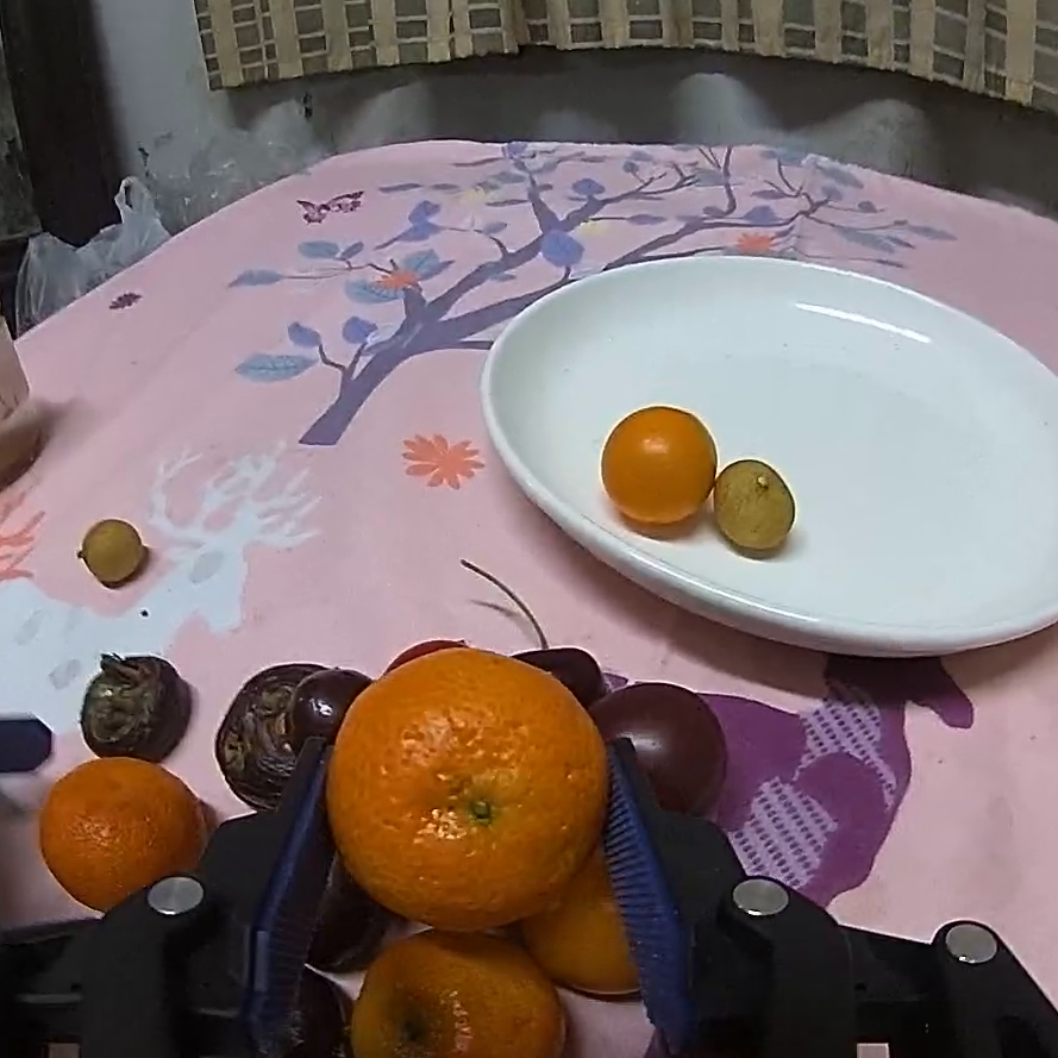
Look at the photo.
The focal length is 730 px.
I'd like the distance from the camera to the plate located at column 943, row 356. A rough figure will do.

Estimated at 29 centimeters.

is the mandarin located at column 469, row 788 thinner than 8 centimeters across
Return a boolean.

True

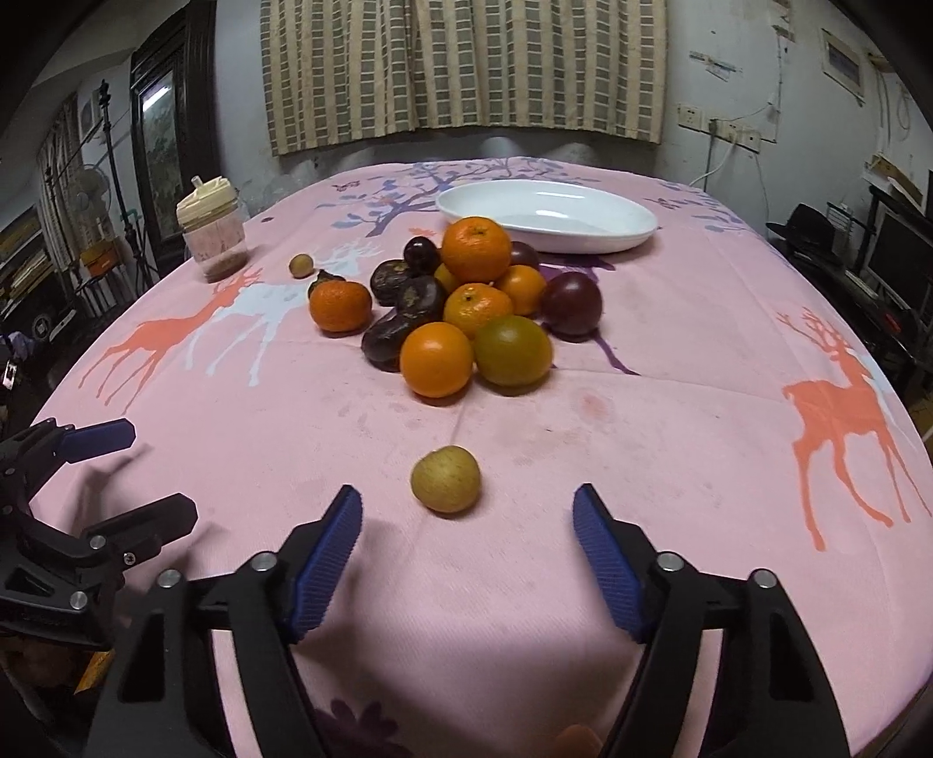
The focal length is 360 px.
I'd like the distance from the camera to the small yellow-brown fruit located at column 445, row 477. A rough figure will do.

Estimated at 13 centimeters.

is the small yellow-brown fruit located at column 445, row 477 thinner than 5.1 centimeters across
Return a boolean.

True

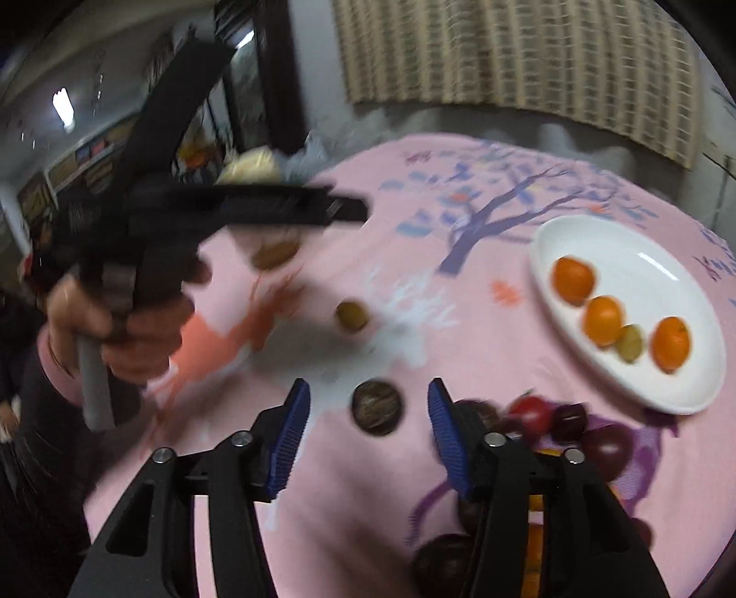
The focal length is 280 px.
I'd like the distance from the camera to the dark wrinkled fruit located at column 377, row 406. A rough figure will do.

Estimated at 16 centimeters.

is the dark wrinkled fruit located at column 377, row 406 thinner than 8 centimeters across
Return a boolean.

True

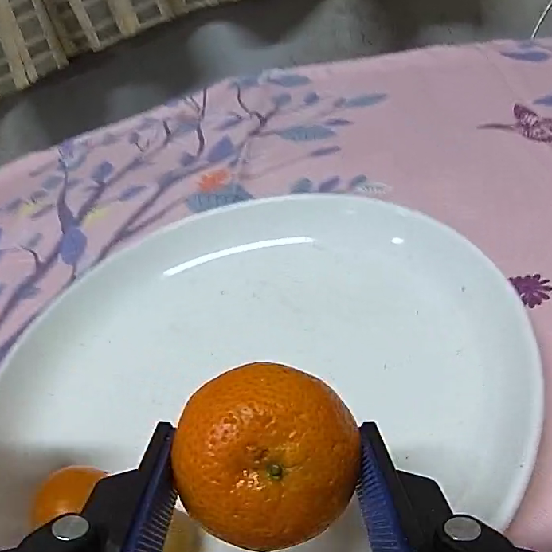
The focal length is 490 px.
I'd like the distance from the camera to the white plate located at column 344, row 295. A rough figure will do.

Estimated at 24 centimeters.

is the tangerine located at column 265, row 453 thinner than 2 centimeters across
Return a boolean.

False

